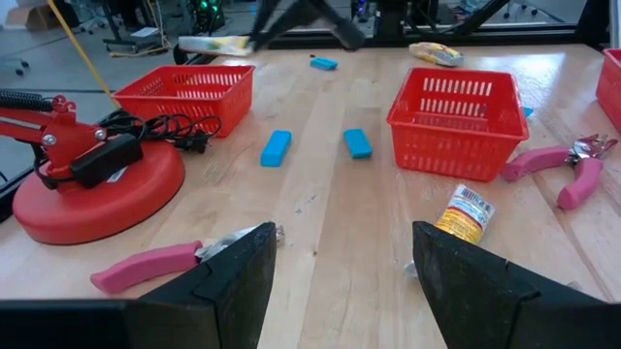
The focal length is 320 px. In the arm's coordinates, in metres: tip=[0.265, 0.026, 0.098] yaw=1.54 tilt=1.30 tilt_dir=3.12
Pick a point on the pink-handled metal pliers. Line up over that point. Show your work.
Pink-handled metal pliers: pixel (585, 153)
Where the gripper would land: below the picture
Gap right in the picture ≈ 0.243 m
Gap up in the picture ≈ 0.176 m
Picture right, in the arm's axes = (cos(yaw), sin(yaw)) = (cos(1.54), sin(1.54)) = (0.031, 1.000)
Picture up, in the arm's axes = (-sin(yaw), cos(yaw)) = (-1.000, 0.031)
Move = gap right × picture right + gap up × picture up = 0.243 × (0.031, 1.000) + 0.176 × (-1.000, 0.031) = (-0.168, 0.248) m
Goal = tip + move = (0.265, 0.026) + (-0.168, 0.248) = (0.097, 0.274) m
Length of the move = √((-0.168)² + 0.248²) = 0.300 m
Lined up before moving (within 0.02 m)? 0.300 ≥ 0.02, so no
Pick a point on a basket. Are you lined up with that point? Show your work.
Basket: pixel (456, 119)
Where the gripper would land: below the picture
Gap right in the picture ≈ 0.160 m
Gap up in the picture ≈ 0.277 m
Picture right, in the arm's axes = (cos(yaw), sin(yaw)) = (cos(1.54), sin(1.54)) = (0.031, 1.000)
Picture up, in the arm's axes = (-sin(yaw), cos(yaw)) = (-1.000, 0.031)
Move = gap right × picture right + gap up × picture up = 0.160 × (0.031, 1.000) + 0.277 × (-1.000, 0.031) = (-0.272, 0.169) m
Goal = tip + move = (0.265, 0.026) + (-0.272, 0.169) = (-0.007, 0.195) m
Length of the move = √((-0.272)² + 0.169²) = 0.320 m
Lined up (within 0.02 m)? 0.320 ≥ 0.02, so no
